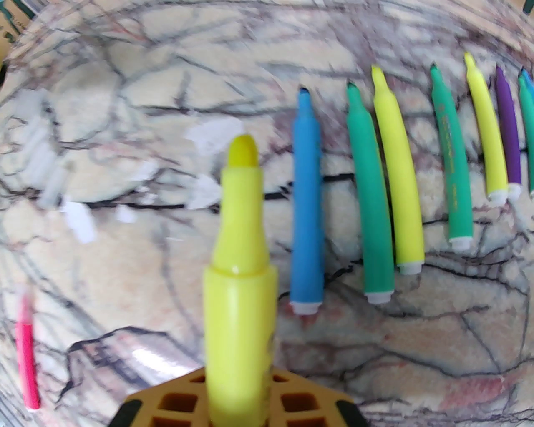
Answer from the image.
If this photo were mirrored by mistake, on which side of the printed green pen at (455,159) would the blue pen at (308,233) appear, left or right?
(a) right
(b) left

a

To shift the view from the yellow pen at (240,279) toward the printed green pen at (455,159), should the camera pan left or right?
(a) right
(b) left

a

Pulled directly away from the camera, would the yellow pen at (240,279) lead the way ahead of the printed green pen at (455,159)?
(a) yes
(b) no

b

